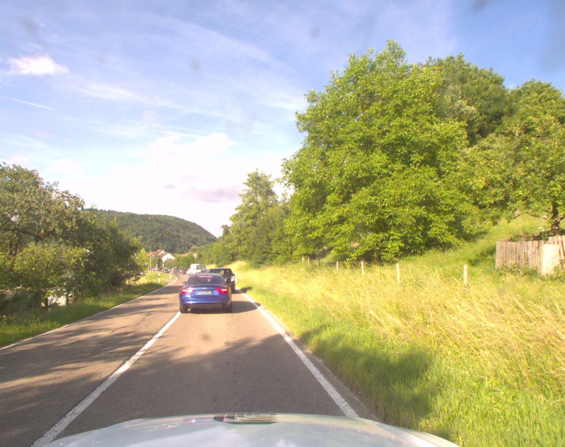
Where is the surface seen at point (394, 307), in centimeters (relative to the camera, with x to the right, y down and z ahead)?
(227, 173, 812)

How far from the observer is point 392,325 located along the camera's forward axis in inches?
312

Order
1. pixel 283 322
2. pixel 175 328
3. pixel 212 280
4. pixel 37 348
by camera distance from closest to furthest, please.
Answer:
pixel 37 348
pixel 175 328
pixel 283 322
pixel 212 280

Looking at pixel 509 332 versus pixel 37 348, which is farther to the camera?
pixel 37 348

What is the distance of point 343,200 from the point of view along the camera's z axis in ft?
76.1

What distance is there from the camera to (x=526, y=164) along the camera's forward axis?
1306 cm

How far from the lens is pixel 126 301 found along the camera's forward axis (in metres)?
17.9

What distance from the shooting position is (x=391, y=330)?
25.4 ft

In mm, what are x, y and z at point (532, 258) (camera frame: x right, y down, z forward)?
(7040, 1061, 11908)

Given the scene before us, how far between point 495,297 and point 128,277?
24172 millimetres

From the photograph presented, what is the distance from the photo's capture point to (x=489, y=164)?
44.6 feet

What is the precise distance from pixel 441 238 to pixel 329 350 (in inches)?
658

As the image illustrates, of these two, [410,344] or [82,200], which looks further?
[82,200]

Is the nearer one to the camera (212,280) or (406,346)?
(406,346)

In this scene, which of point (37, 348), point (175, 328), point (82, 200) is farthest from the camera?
point (82, 200)

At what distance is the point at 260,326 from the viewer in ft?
32.6

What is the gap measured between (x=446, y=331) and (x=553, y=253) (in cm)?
653

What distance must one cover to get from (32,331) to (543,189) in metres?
14.9

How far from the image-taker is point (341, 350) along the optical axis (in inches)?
261

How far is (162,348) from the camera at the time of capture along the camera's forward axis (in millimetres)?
7097

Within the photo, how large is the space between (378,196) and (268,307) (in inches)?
334

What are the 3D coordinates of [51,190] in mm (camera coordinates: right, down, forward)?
(-11857, -1673, 18863)

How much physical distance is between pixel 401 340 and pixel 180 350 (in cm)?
424
